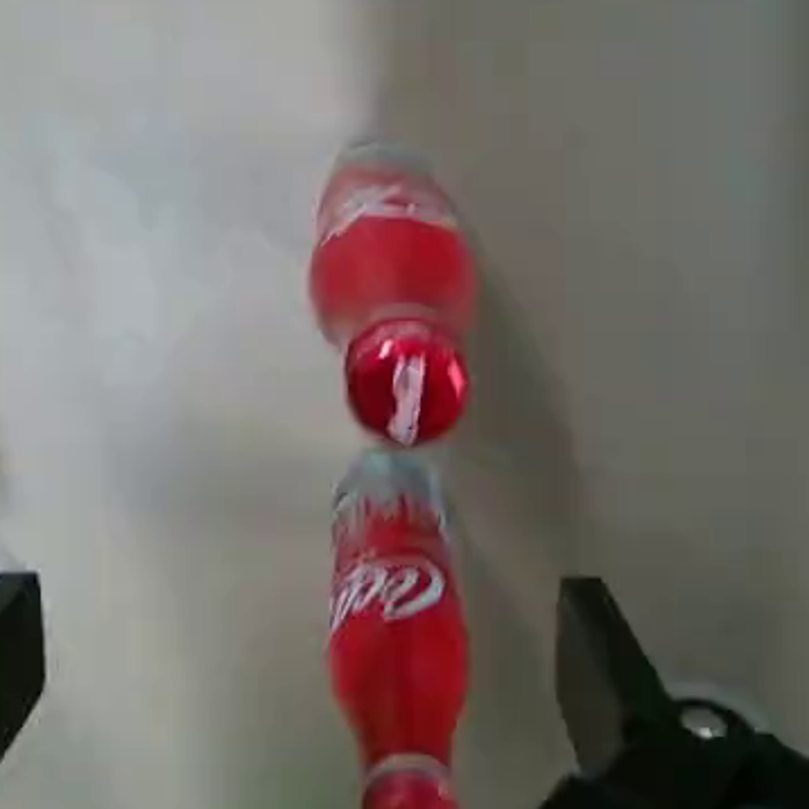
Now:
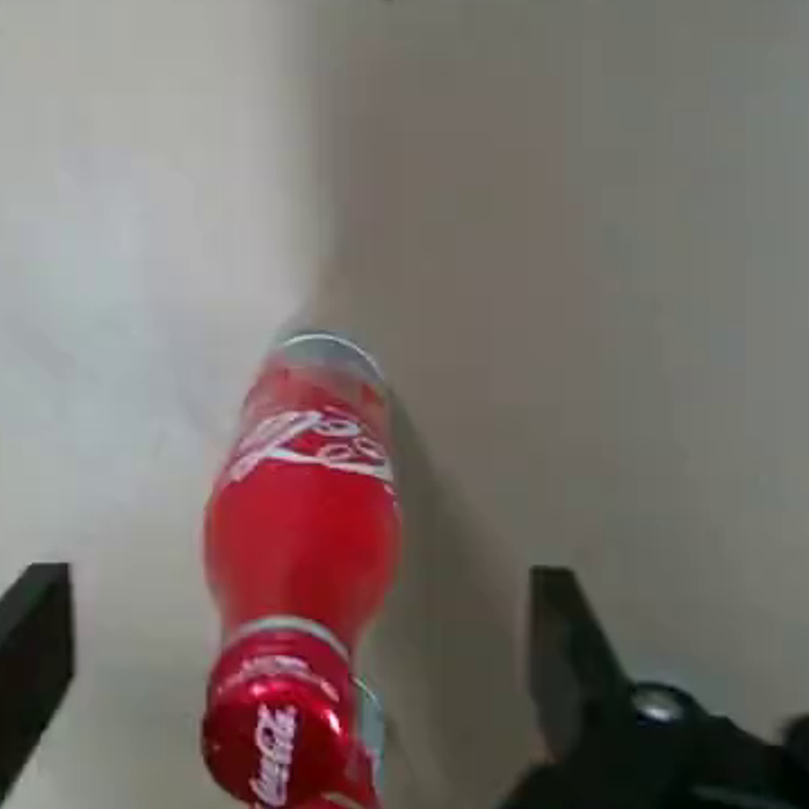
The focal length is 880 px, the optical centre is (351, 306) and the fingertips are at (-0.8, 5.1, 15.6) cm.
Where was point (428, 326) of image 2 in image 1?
[478, 136]
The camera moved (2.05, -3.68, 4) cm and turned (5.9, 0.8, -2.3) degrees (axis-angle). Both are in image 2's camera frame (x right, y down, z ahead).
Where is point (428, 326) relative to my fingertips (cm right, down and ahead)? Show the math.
In image 1: (478, 136)
Lens distortion: small
With the camera's turn undone = (478, 136) rotated by (-5.9, -0.8, 2.3) degrees = (469, 234)
Shift in y = 234 - 326 = -92 px
Pixels from centre = 234 - 306 = -72 px
Depth = (focal length · move down - pixels from centre · move ahead) / shift = (880 · (-3.68) - (-72) · 4) / (-92) = (-3238.4 - (-288)) / (-92) = -2950.4 / (-92) = 32.1 cm
Right of the camera = (x - centre x) · depth / focal length = (428 - 351) · 32.1 / 880 = 2.8 cm
Down from the camera = (y - centre y) · depth / focal length = (326 - 306) · 32.1 / 880 = 0.7 cm
From the fingertips = (right, down, depth) - fingertips = (2.8, 0.7, 32.1) - (-0.8, 5.1, 15.6) = (3.6, -4.4, 16.5) cm
If I closed now, would that point be between the fingertips? no
